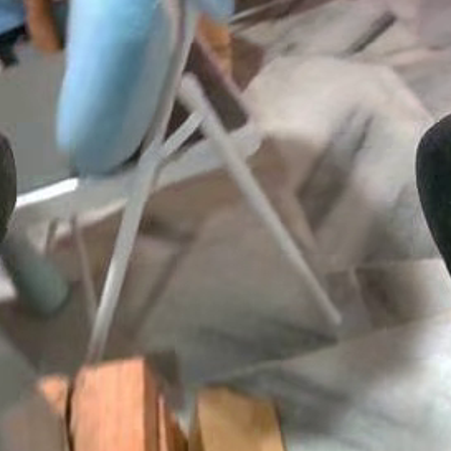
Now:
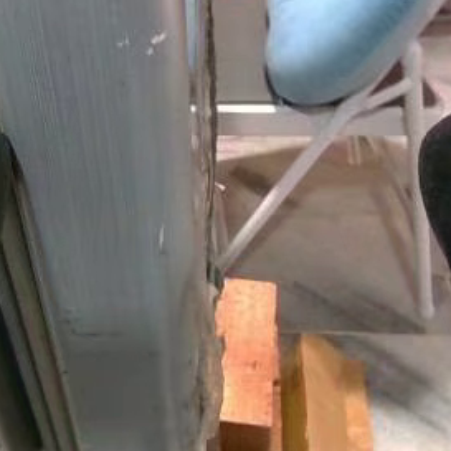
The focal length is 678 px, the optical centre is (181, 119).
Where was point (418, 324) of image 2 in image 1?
[329, 335]
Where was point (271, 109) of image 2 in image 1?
[74, 185]
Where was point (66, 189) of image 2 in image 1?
out of view
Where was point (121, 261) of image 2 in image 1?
out of view
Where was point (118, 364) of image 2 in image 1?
out of view
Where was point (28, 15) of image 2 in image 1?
out of view
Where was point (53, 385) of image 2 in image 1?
out of view
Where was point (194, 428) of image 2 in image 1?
out of view
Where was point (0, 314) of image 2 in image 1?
out of view
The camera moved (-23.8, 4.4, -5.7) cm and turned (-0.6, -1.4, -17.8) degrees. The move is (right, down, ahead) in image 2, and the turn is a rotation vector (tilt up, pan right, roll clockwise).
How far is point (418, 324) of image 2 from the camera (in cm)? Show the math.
Same point in image 1: (329, 335)
Lens distortion: small
With the camera's turn undone = (329, 335) rotated by (0.6, 1.4, 17.8) degrees = (273, 366)
Disparity in x = 273 − 418 = -145 px
Pixels from centre = 273 − 181 = 92 px
Depth = (focal length × move right − pixels from centre × move ahead) / disparity = (678 × (-23.8) − 92 × (-5.7)) / (-145) = (-16136.4 − (-524.4)) / (-145) = -15612 / (-145) = 107.7 cm
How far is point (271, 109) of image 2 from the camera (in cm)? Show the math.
Same point in image 1: (74, 185)
Lens distortion: small
With the camera's turn undone = (74, 185) rotated by (0.6, 1.4, 17.8) degrees = (77, 145)
Disparity in x = 77 − 271 = -194 px
Pixels from centre = 77 − 181 = -104 px
Depth = (focal length × move right − pixels from centre × move ahead) / disparity = (678 × (-23.8) − (-104) × (-5.7)) / (-194) = (-16136.4 − 592.8) / (-194) = -16729.2 / (-194) = 86.2 cm
